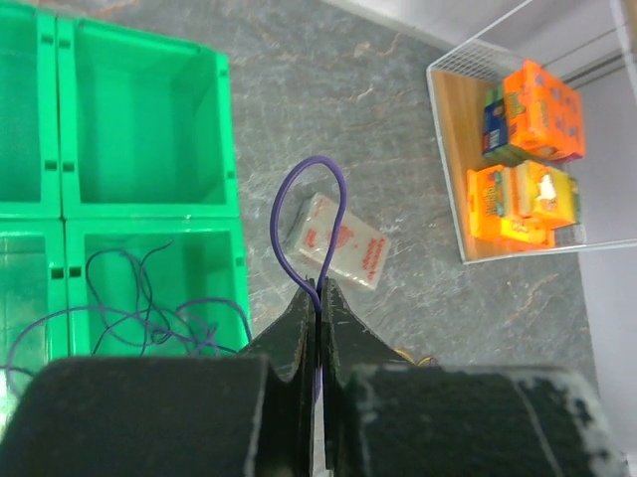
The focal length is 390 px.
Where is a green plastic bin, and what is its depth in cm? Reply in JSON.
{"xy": [146, 148], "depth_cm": 36.0}
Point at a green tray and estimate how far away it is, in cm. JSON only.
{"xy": [202, 265], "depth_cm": 35.6}
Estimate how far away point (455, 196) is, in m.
0.564
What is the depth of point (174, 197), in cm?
36.5
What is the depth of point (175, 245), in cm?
35.5
